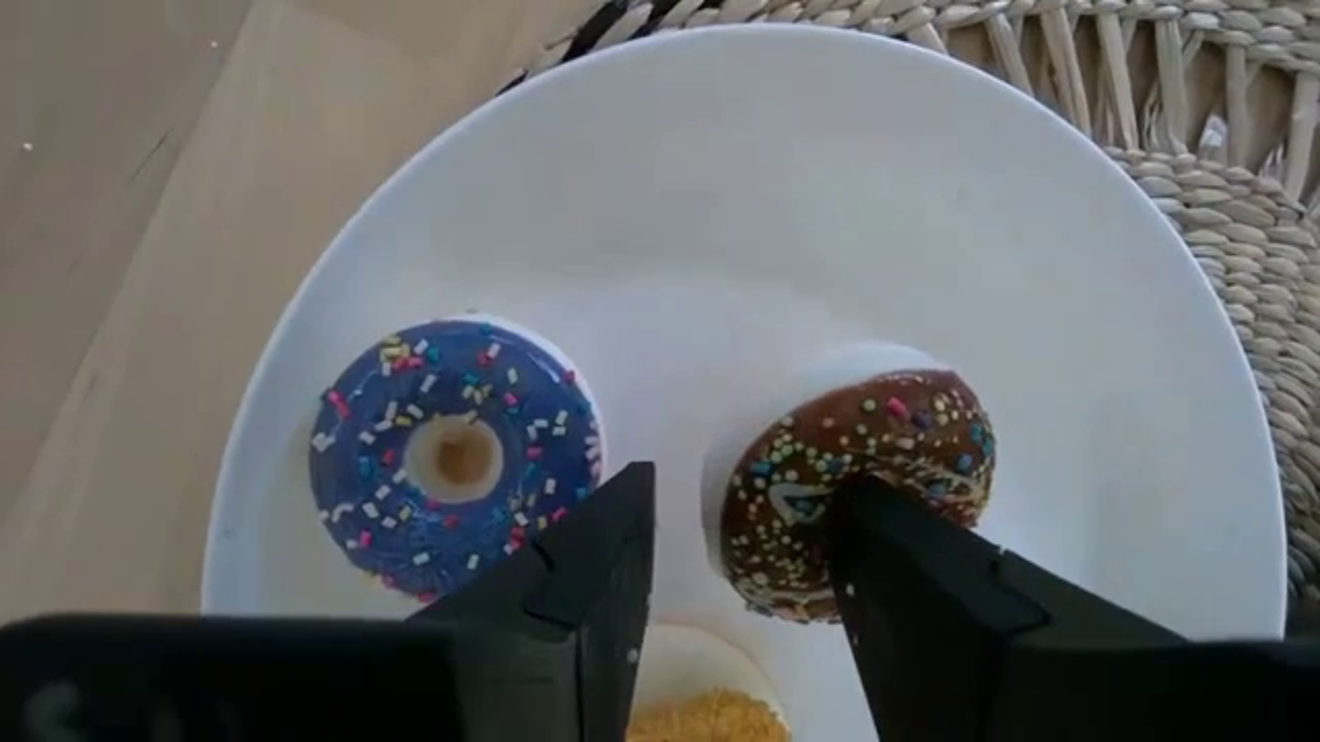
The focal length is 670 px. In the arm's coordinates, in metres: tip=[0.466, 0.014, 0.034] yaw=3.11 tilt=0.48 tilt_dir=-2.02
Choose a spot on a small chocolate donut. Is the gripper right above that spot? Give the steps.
Small chocolate donut: at (896, 429)
Going straight down, the gripper lands at: (728, 494)
Gap right in the picture: about 0.016 m
Gap up in the picture: about 0.011 m
Picture right, in the arm's axes = (cos(yaw), sin(yaw)) = (cos(3.11), sin(3.11)) = (-1.000, 0.032)
Picture up, in the arm's axes = (-sin(yaw), cos(yaw)) = (-0.032, -1.000)
Move = gap right * picture right + gap up * picture up = 0.016 * (-1.000, 0.032) + 0.011 * (-0.032, -1.000) = (-0.016, -0.010) m
Goal = tip + move = (0.466, 0.014) + (-0.016, -0.010) = (0.450, 0.004) m
Distance to move = sqrt((-0.016)^2 + (-0.010)^2) = 0.019 m
Lined up (within 0.02 m)? 0.019 < 0.02, so yes
